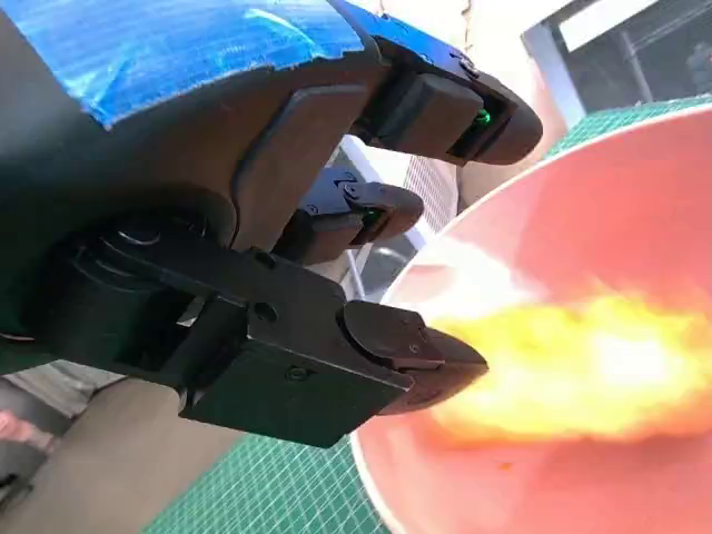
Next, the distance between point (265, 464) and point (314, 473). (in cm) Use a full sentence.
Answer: As the crow flies, point (265, 464) to point (314, 473) is 6.1 centimetres.
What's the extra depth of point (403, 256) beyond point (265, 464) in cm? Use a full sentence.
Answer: Behind point (265, 464), at a greater camera distance, sits point (403, 256), by 103.6 centimetres.
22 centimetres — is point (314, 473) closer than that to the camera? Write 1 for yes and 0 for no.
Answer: 0
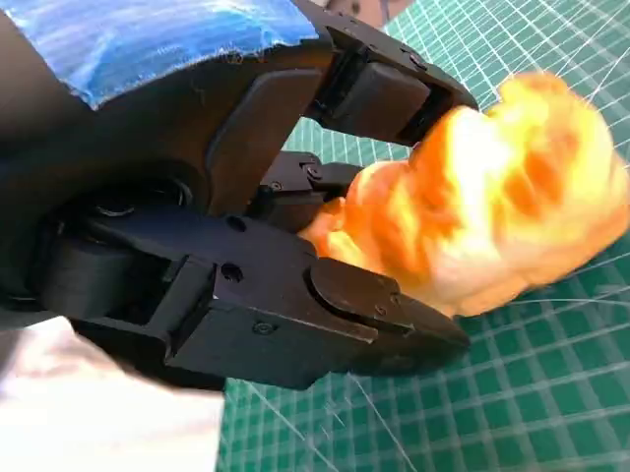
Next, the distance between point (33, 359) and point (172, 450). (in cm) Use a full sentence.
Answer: As the crow flies, point (33, 359) to point (172, 450) is 16.1 centimetres.
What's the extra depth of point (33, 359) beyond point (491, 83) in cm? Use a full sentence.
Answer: Behind point (491, 83), at a greater camera distance, sits point (33, 359), by 16.5 centimetres.
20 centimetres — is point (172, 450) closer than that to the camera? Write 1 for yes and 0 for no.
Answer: 0
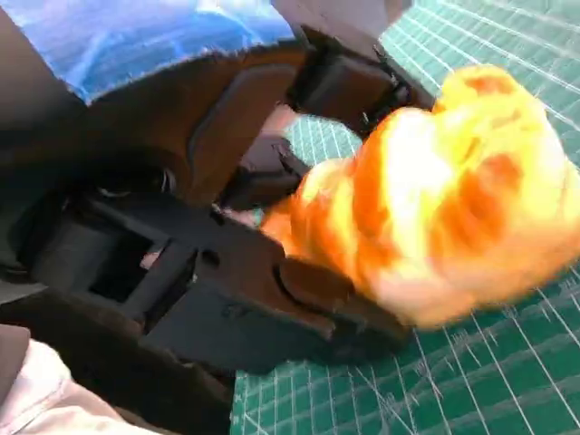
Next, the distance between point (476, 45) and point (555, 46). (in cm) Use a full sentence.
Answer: As the crow flies, point (476, 45) to point (555, 46) is 4.9 centimetres.
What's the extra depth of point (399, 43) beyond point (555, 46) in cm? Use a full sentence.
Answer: Behind point (555, 46), at a greater camera distance, sits point (399, 43), by 11.5 centimetres.
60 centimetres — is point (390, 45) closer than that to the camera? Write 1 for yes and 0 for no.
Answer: 1
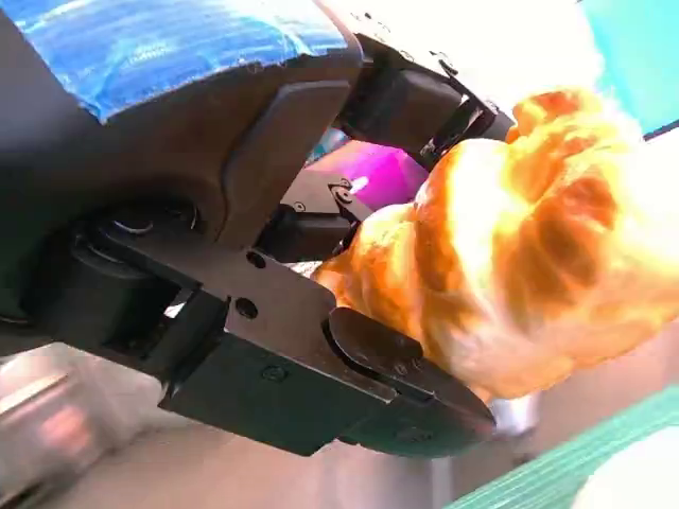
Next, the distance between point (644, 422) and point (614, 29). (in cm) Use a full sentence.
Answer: As the crow flies, point (644, 422) to point (614, 29) is 82.4 centimetres.
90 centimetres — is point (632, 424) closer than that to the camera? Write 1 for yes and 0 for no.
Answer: 1
